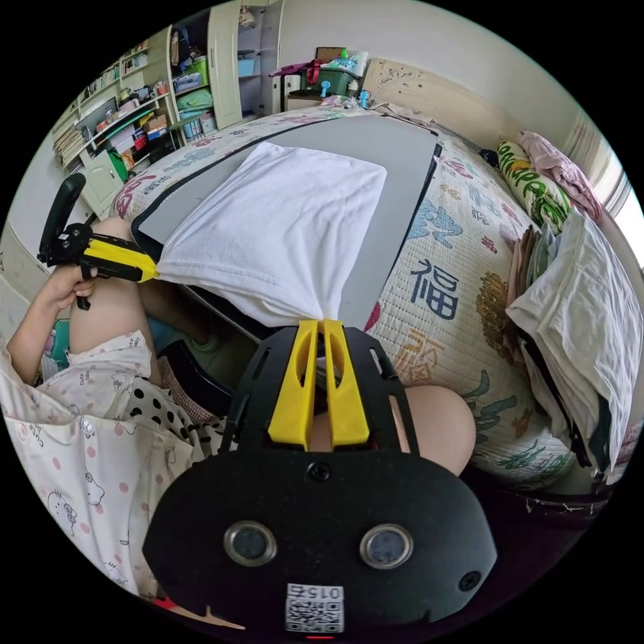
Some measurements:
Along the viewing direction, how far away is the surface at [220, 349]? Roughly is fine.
Relative to the camera, the surface at [220, 349] sits at a depth of 78 cm.
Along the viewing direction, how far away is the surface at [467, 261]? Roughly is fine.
Relative to the camera, the surface at [467, 261] sits at a depth of 29 cm.
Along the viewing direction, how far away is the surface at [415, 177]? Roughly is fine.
Relative to the camera, the surface at [415, 177] sits at a depth of 36 cm.
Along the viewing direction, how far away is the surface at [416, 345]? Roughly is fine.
Relative to the camera, the surface at [416, 345] sits at a depth of 23 cm.
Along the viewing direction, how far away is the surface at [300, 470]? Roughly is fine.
Relative to the camera, the surface at [300, 470] sits at a depth of 4 cm.
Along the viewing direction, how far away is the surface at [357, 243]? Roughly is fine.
Relative to the camera, the surface at [357, 243] sits at a depth of 24 cm.
